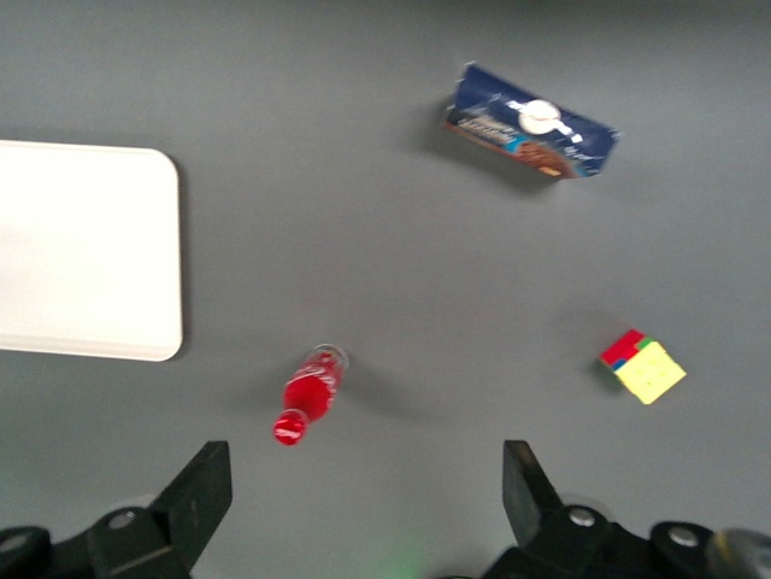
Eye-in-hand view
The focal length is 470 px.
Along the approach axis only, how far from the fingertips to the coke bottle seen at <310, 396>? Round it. 31 centimetres
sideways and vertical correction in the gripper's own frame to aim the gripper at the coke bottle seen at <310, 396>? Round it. left by 8 centimetres, down by 10 centimetres
